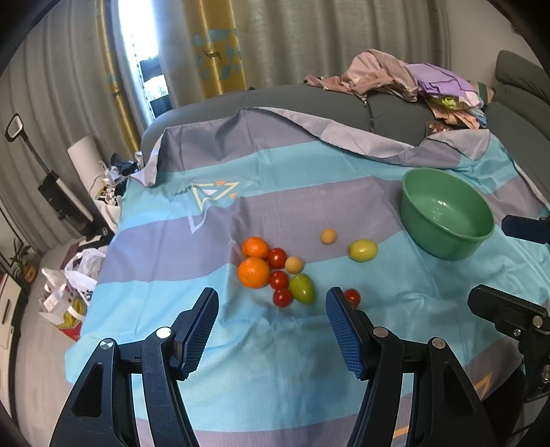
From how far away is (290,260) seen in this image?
1.009 feet

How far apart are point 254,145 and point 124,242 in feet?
1.456

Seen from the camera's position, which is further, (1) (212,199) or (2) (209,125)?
(2) (209,125)

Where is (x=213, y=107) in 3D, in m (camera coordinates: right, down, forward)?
(-0.184, -0.392, 0.544)

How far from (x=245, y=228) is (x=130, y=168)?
1.682 ft

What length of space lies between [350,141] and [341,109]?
0.410 ft

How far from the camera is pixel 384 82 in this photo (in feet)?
1.525

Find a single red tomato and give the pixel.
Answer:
(351, 297)

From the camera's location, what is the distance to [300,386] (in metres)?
0.191

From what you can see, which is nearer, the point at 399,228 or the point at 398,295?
the point at 398,295

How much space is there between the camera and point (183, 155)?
0.581 meters

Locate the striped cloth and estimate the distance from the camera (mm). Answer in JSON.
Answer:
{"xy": [309, 192], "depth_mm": 410}

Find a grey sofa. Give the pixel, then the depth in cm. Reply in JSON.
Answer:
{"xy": [275, 99], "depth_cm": 54.1}

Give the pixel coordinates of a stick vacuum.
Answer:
(48,179)

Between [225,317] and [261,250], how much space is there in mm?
114

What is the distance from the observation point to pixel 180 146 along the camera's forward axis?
564 mm

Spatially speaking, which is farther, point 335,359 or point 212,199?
point 212,199

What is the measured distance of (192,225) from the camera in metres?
0.422

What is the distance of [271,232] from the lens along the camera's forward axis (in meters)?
0.376

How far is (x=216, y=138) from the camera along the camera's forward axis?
1.803 feet

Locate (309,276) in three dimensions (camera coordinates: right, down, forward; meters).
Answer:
(0.048, 0.056, 0.281)

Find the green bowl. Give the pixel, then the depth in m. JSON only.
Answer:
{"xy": [447, 240], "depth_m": 0.236}

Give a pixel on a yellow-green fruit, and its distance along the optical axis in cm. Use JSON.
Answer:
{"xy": [363, 249], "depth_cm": 29.3}
